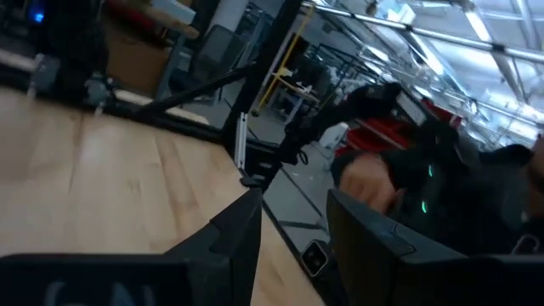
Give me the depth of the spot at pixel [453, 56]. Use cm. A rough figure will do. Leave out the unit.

467

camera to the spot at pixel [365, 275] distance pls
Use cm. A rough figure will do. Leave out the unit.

7

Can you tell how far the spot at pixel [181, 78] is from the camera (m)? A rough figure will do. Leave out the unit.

2.61

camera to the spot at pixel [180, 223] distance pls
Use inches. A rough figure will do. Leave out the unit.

16

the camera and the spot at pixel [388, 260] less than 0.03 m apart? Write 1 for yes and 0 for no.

0

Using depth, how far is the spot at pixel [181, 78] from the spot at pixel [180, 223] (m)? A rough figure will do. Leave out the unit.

2.46

